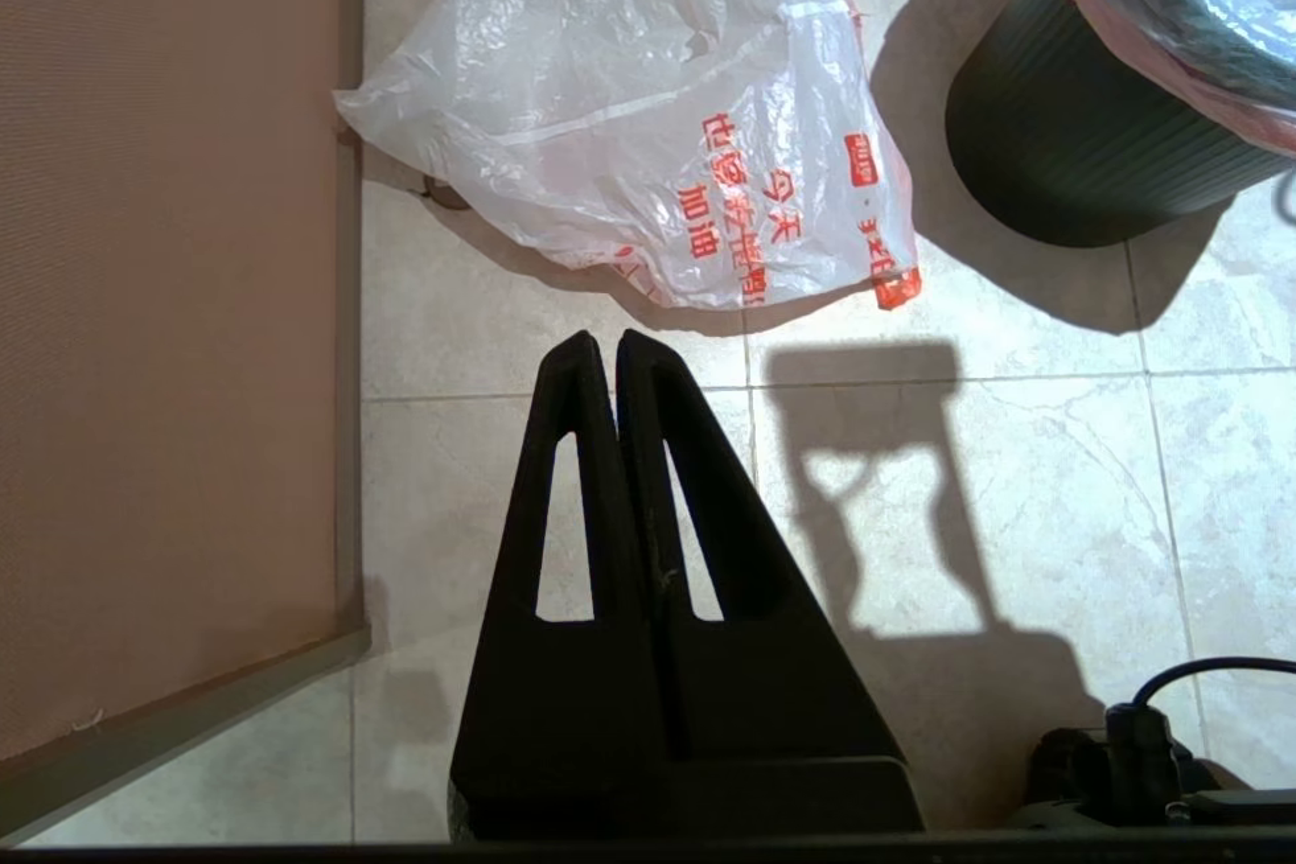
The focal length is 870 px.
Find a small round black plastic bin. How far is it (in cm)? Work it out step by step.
Pixel: (1073, 157)
Endpoints: (987, 31), (1172, 219)
Apparent size = √((1172 - 987)² + (219 - 31)²) = 264 px
True size ≈ 18.4 cm
Depth = focal length · true size / apparent size = 870 · 18.4 / 264 = 60.6 cm
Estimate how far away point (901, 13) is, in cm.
72.7
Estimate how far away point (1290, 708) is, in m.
0.614
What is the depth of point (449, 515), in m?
0.660
